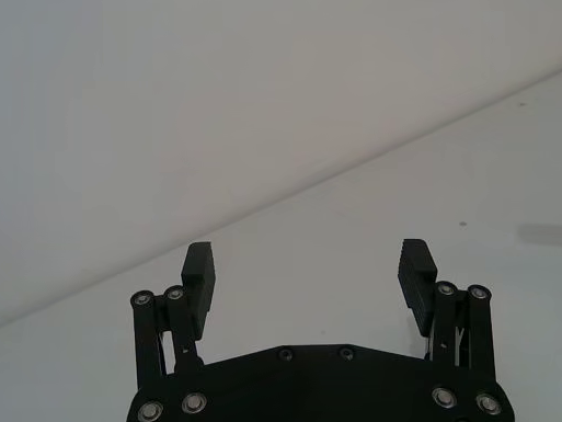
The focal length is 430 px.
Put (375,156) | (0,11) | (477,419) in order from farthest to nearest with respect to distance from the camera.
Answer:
(375,156) > (0,11) > (477,419)

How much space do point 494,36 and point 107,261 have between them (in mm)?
516

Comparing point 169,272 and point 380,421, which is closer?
point 380,421

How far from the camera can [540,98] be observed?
1.812ft

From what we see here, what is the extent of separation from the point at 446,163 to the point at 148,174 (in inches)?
12.49

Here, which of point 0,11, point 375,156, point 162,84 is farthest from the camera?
point 375,156

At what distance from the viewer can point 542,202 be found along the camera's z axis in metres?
0.375

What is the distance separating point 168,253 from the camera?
0.459 m

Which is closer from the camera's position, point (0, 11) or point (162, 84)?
point (0, 11)

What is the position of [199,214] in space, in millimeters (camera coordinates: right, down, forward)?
(-86, 3, 459)

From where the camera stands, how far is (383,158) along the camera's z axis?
51.3 cm

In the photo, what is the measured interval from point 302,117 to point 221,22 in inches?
5.03

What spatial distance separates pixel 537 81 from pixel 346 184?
0.342 m

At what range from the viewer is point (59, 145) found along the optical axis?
1.219 ft

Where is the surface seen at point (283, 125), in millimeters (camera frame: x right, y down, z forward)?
(2, -89, 449)

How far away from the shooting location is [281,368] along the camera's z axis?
0.115m

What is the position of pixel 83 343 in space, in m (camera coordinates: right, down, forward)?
(-0.164, 0.110, 0.362)

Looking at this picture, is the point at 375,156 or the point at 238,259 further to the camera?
the point at 375,156

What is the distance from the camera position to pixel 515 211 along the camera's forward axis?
14.82 inches

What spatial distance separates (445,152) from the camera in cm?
49.6

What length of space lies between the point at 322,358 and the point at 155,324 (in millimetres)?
60

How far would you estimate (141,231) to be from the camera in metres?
0.442

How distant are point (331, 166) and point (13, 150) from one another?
314 millimetres
